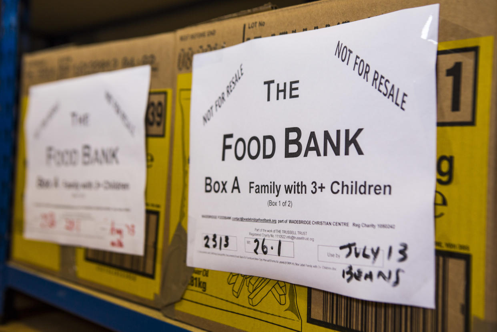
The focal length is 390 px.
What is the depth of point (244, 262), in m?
0.335
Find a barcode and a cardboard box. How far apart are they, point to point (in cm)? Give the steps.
Barcode: pixel (133, 260), depth ~ 40.9 cm
Cardboard box: pixel (158, 180), depth ~ 39.7 cm
Offset in the image plane ~ 8.9 cm
Depth offset = 40.9 - 39.7 = 1.2 cm
Distance = sqrt(offset in the image plane**2 + depth offset**2) = sqrt(8.9**2 + 1.2**2) = 9.0 cm
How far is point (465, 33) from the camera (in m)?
0.273
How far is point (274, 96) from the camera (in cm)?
33.1
